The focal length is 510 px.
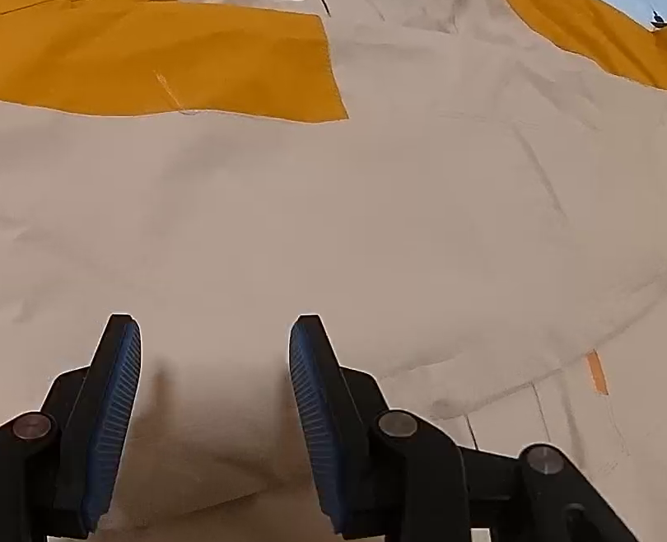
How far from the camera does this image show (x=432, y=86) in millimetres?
257

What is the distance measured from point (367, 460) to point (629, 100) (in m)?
0.343

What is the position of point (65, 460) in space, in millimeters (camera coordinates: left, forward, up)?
(41, 70, -33)

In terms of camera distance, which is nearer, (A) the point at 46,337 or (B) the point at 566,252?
(A) the point at 46,337

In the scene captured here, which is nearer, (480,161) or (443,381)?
(443,381)

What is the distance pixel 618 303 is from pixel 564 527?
209 mm

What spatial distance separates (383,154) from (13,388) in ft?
0.617

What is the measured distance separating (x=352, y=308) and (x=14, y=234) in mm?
139

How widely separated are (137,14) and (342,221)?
142mm

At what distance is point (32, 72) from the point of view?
0.618 ft

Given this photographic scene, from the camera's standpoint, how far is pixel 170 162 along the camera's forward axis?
0.674 ft

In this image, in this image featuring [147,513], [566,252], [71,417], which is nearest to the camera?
[71,417]

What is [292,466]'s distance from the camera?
177 millimetres

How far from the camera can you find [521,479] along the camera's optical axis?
0.256 ft

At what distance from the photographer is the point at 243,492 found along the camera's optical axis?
0.170m

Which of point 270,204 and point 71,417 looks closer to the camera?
point 71,417

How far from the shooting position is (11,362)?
160mm

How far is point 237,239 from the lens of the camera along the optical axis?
20.2 centimetres

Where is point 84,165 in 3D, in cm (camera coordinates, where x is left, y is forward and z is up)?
(10.4, 19.1, 4.3)

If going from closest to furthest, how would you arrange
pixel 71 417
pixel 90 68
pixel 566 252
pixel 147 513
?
pixel 71 417
pixel 147 513
pixel 90 68
pixel 566 252

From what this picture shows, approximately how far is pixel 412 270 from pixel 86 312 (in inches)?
5.26

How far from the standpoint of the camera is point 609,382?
0.221 metres

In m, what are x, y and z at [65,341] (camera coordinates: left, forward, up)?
(0.099, 0.171, -0.029)
